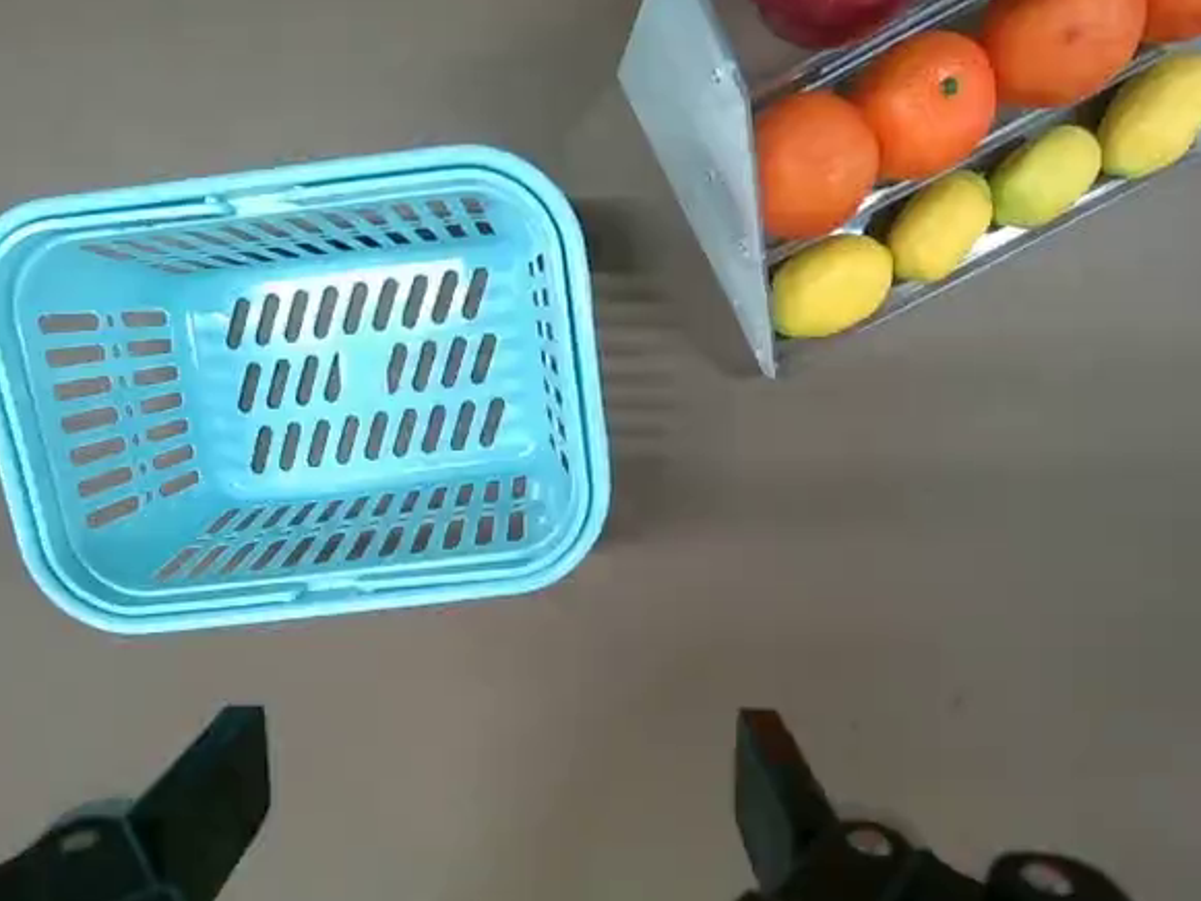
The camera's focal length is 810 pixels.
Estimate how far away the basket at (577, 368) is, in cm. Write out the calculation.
Real size ≈ 23.3 cm
Opposite edges: (260, 170), (313, 616)
Apparent size = √((313 - 260)² + (616 - 170)²) = 449 px
Distance from the camera = focal length × real size / apparent size = 810 × 23.3 / 449 = 42.0 cm
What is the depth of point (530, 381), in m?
0.590
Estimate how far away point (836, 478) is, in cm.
60.0
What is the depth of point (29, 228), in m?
0.402
